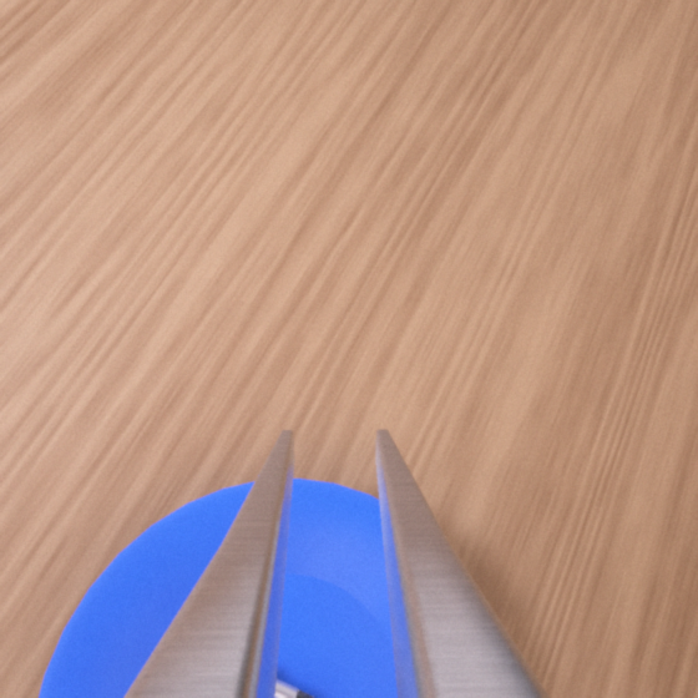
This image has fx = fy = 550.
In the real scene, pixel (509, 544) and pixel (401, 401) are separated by 8 cm, point to point.
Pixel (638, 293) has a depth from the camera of 28 cm.
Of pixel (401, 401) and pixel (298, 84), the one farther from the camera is pixel (298, 84).
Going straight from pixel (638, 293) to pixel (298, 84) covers 21 cm.
